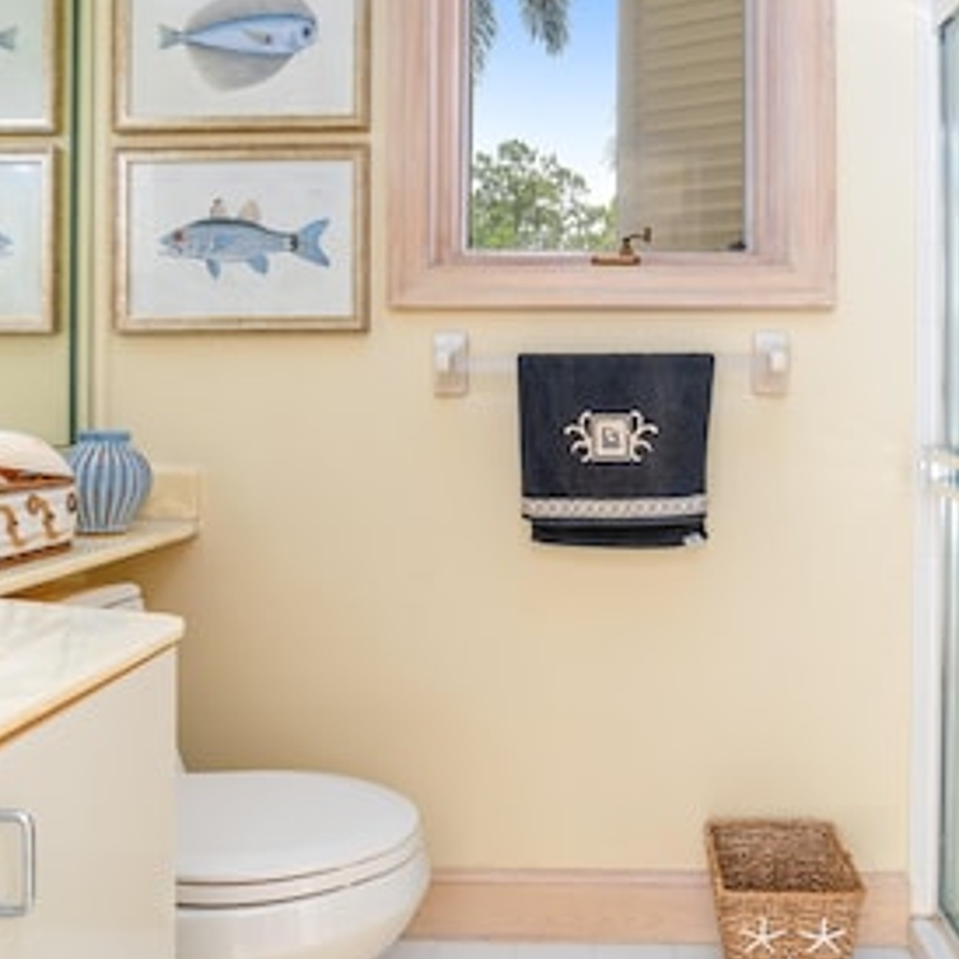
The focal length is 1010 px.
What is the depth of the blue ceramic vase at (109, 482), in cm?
162.7
